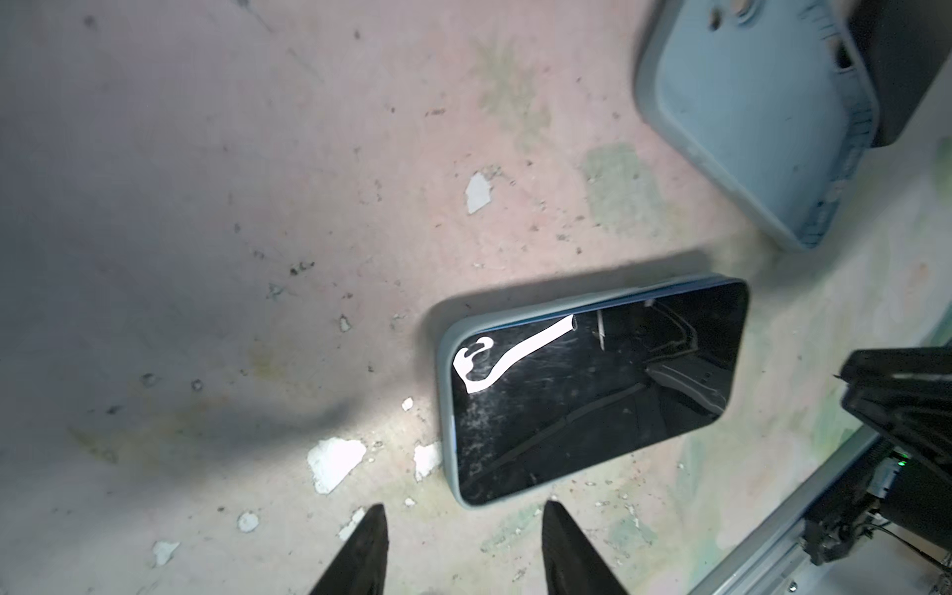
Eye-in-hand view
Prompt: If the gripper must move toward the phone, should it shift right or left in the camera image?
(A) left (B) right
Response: B

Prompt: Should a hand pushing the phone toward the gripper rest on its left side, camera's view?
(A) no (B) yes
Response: A

